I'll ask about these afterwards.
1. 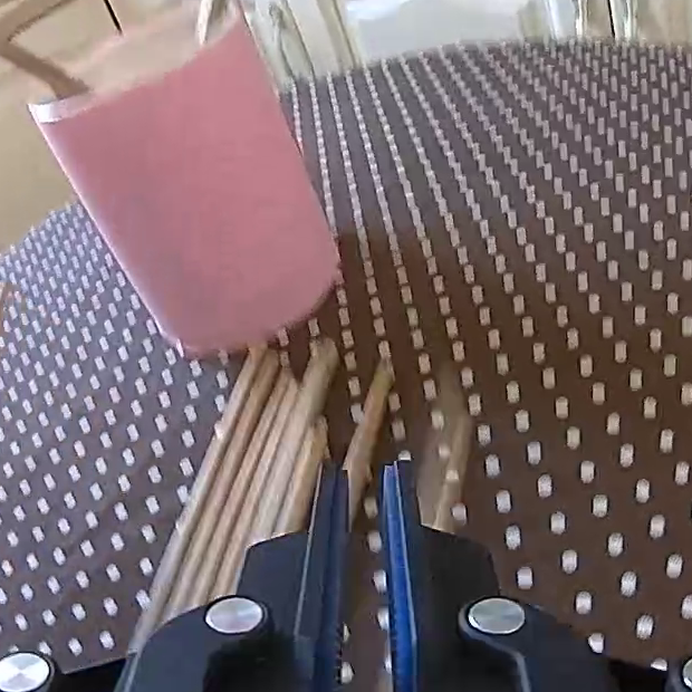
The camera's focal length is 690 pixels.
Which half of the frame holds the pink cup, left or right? left
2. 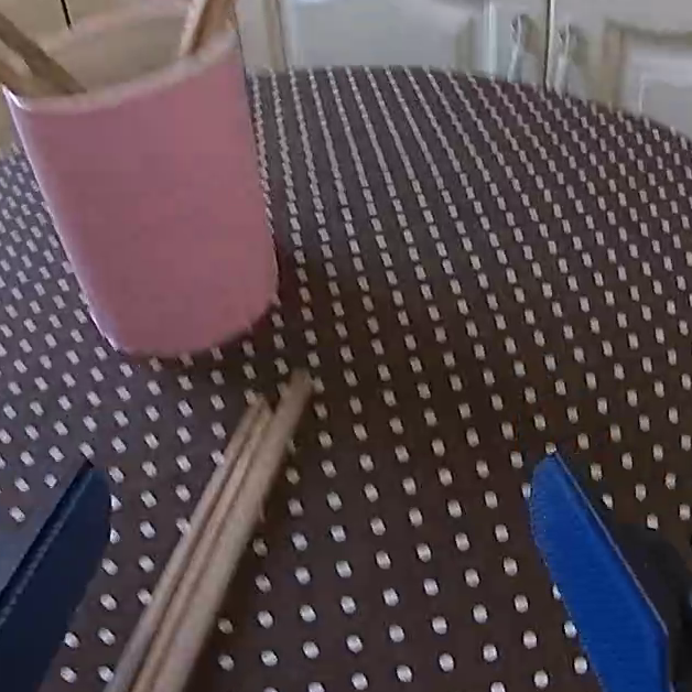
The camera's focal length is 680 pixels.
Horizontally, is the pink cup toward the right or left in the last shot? left
